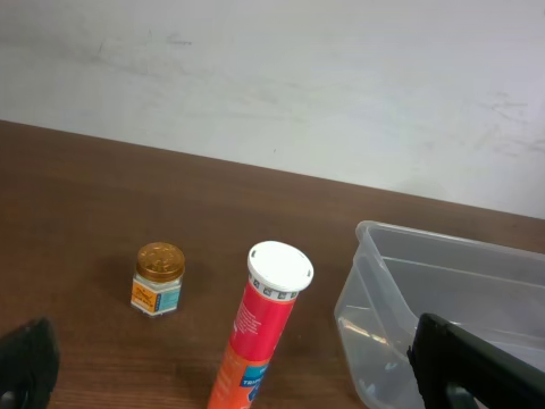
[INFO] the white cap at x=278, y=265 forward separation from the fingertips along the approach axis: 7.9 centimeters
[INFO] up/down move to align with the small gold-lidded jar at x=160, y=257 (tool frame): 9.8 centimeters down
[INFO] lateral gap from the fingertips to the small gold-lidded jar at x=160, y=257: 6.2 centimeters to the left
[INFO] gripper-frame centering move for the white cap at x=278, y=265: 2.1 centimeters to the right, 3.4 centimeters down
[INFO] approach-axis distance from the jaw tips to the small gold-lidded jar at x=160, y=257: 18.0 centimeters
